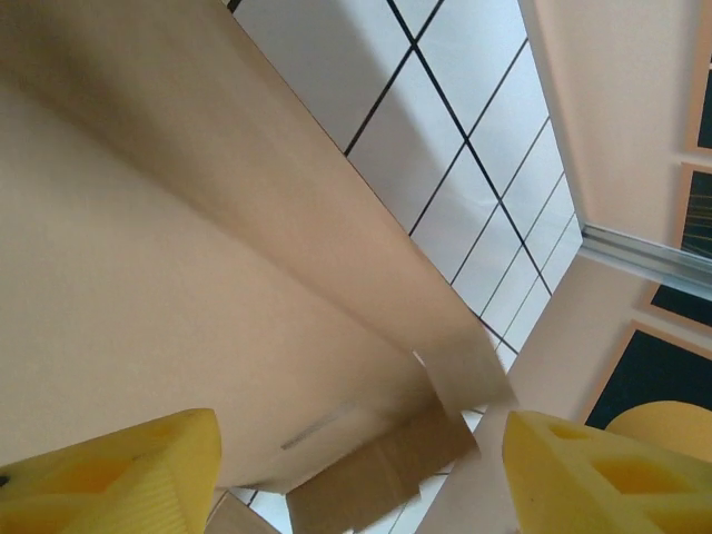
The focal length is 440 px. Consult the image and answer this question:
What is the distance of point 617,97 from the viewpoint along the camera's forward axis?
16.04 inches

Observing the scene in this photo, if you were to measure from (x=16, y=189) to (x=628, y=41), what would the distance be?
16.46 inches

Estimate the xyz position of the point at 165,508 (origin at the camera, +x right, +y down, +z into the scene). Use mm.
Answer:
(-30, 38, 69)

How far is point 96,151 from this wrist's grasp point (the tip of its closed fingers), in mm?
145

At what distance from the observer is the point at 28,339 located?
0.179m

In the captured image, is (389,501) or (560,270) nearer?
(389,501)

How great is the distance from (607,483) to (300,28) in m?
0.218

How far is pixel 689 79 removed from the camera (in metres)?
0.352

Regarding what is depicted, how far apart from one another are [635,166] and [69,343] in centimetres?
55.4

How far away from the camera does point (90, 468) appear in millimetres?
71

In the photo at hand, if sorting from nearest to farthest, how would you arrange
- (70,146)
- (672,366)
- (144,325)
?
(70,146) → (144,325) → (672,366)

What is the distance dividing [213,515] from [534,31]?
43.1cm

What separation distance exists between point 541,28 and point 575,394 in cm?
51.3

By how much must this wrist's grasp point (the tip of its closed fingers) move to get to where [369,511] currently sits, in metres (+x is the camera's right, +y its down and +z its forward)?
(0.010, 0.139, 0.219)

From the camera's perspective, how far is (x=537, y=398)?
2.199 feet

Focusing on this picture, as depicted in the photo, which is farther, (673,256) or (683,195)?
(673,256)

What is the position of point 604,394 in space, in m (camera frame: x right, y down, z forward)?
(0.363, 0.181, 0.632)

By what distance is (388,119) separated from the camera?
277 millimetres

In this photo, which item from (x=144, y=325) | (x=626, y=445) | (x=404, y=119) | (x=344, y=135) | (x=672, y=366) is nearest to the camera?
(x=626, y=445)

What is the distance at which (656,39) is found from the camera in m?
0.332

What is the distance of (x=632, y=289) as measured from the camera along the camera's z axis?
663 mm

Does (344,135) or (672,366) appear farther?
(672,366)

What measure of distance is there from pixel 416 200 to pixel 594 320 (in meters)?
0.489

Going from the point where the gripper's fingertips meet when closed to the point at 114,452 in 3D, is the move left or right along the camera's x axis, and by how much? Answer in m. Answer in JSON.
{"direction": "left", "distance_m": 0.041}

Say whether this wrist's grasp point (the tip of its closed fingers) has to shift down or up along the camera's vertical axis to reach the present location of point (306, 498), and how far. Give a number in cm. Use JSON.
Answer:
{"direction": "down", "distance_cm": 14.5}

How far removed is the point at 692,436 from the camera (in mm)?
570

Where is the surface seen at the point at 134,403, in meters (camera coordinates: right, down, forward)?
(-0.114, 0.069, 0.226)
